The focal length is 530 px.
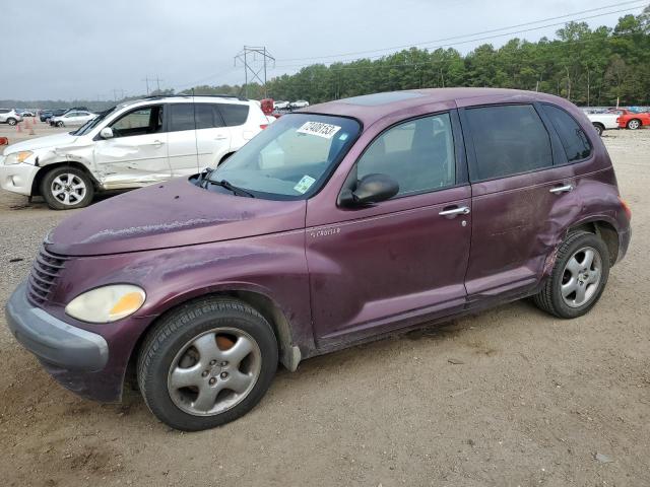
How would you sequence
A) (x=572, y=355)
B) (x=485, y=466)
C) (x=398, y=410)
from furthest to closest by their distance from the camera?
(x=572, y=355)
(x=398, y=410)
(x=485, y=466)

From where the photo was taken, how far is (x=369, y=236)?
3.15 metres

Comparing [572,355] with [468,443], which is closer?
[468,443]

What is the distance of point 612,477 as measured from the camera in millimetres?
2514

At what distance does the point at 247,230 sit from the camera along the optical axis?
290 cm

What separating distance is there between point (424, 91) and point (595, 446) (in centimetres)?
250

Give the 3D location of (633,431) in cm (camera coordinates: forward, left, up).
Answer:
(284, -164, -100)

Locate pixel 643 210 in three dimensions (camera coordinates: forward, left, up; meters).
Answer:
(7.75, -4.63, 0.48)

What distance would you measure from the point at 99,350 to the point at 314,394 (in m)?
1.28

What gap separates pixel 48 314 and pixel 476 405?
2.41m

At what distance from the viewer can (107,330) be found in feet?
8.55

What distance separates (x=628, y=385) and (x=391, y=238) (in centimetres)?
172

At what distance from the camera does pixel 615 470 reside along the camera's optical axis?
2.56 meters

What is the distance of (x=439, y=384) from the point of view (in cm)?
333

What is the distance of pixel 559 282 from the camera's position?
4.02 m

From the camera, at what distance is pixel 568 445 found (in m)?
2.73

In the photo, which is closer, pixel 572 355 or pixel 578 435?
pixel 578 435

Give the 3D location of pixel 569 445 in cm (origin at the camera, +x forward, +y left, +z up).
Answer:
(273, -125, -104)

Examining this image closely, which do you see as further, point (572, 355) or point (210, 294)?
point (572, 355)

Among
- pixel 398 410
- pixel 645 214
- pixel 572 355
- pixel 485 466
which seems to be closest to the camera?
pixel 485 466

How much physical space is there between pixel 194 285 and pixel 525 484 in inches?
72.4

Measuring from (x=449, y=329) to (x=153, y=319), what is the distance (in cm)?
232

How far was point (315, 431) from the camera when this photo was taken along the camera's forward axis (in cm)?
290
